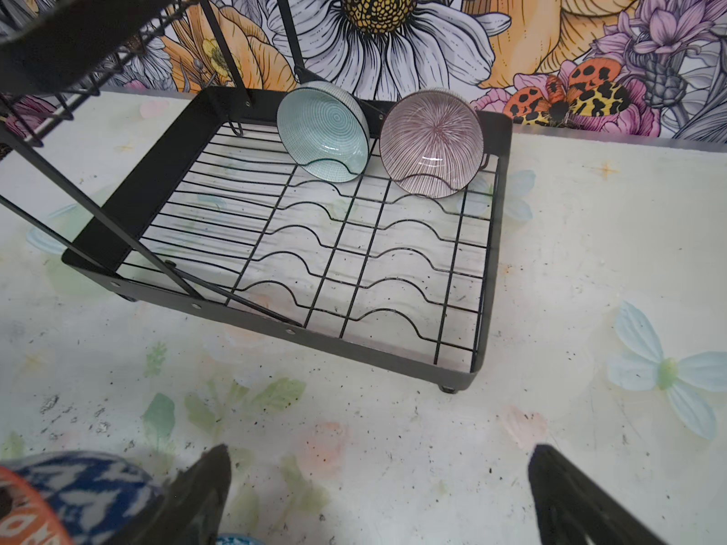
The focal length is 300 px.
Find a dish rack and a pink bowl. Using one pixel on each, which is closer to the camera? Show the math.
Dish rack: at (354, 269), depth ~ 32.7 cm
Pink bowl: at (430, 133), depth ~ 36.3 cm
Depths: 32.7 < 36.3
Closer: dish rack
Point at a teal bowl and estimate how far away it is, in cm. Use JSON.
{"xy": [321, 118], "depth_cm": 36.5}
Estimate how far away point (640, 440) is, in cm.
25.2
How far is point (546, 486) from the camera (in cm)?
8.3
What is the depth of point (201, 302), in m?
0.265
